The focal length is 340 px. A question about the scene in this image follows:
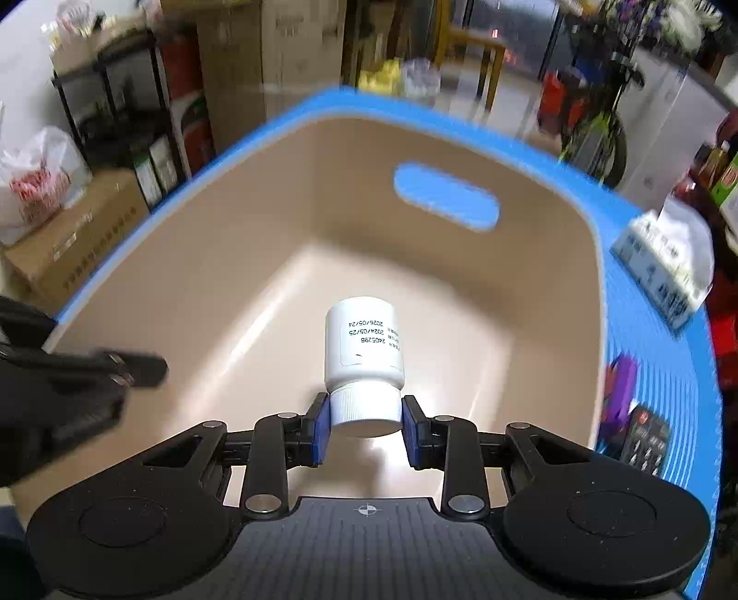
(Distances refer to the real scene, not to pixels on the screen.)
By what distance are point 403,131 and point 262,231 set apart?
0.118 m

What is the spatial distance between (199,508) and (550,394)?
0.157 m

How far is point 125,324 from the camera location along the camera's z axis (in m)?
0.140

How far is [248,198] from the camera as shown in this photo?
0.193m

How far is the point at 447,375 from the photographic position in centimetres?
24.0

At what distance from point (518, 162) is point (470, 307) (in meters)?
0.295

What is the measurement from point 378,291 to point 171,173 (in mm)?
1006

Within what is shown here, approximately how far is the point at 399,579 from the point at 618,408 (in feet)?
0.783

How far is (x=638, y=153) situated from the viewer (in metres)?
0.942

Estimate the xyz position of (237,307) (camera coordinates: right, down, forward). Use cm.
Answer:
(-9.3, -1.3, 23.2)

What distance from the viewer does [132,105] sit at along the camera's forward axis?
72.4cm

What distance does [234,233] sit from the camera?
0.196 m

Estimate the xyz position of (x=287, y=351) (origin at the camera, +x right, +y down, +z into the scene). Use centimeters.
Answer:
(-5.7, 1.8, 23.8)

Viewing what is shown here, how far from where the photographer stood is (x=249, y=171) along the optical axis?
180mm

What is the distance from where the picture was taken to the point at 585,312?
0.149 meters

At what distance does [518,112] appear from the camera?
1763mm

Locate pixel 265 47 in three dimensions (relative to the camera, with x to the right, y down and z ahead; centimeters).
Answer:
(-25.2, -67.8, 61.2)

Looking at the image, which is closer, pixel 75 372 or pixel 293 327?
pixel 75 372

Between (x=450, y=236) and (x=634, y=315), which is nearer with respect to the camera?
(x=450, y=236)

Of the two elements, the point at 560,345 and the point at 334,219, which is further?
the point at 334,219

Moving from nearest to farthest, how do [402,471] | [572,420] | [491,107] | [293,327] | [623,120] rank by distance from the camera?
[572,420], [402,471], [293,327], [623,120], [491,107]

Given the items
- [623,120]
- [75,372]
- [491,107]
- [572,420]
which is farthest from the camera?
[491,107]

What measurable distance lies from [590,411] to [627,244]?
334mm
